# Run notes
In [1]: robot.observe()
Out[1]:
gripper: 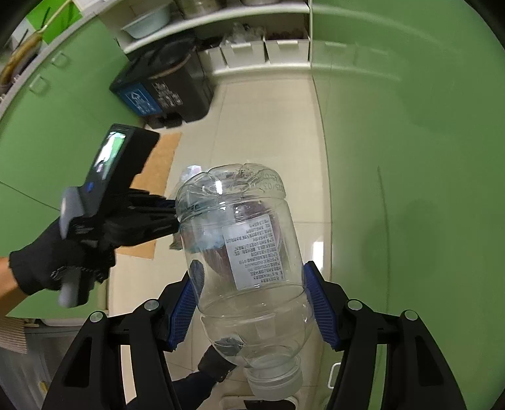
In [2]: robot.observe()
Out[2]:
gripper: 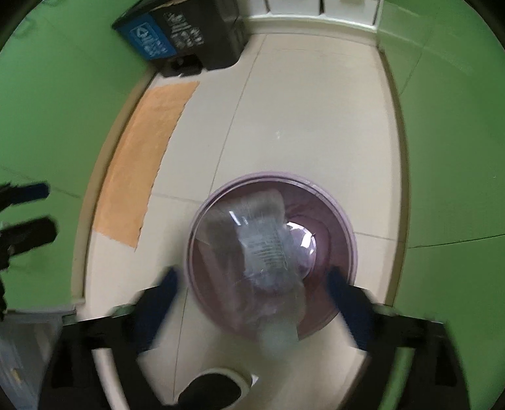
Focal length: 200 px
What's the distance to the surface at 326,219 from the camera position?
263 millimeters.
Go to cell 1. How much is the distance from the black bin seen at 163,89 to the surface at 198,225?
839 millimeters.
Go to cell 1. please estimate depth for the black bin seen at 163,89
680 millimeters.
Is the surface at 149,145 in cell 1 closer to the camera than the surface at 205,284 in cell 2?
Yes.
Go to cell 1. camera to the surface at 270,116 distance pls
835 millimeters.
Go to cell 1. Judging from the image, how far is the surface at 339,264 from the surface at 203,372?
556 millimeters.
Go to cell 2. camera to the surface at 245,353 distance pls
379 millimeters.
